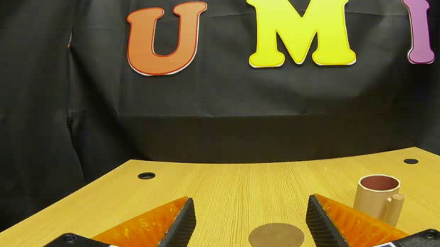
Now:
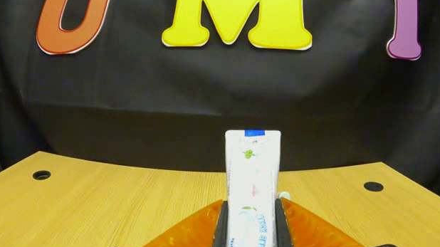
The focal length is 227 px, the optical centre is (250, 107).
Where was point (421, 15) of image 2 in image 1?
[431, 27]
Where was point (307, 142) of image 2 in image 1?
[359, 132]
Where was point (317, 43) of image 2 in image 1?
[359, 58]
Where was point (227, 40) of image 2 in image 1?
[298, 61]
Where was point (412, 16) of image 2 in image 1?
[424, 29]
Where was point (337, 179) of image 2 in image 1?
[383, 159]
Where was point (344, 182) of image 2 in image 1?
[389, 161]
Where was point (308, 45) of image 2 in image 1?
[353, 60]
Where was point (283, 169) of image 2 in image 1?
[342, 155]
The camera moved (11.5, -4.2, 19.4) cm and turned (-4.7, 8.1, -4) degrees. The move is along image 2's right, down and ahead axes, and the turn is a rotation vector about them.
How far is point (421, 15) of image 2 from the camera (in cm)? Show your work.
Match in image 1: (431, 27)
Lens distortion: too large to triangulate
Estimated depth ≈ 49.6 cm
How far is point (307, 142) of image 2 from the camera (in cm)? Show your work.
Match in image 1: (359, 132)
Lens distortion: too large to triangulate
Estimated depth ≈ 55.3 cm
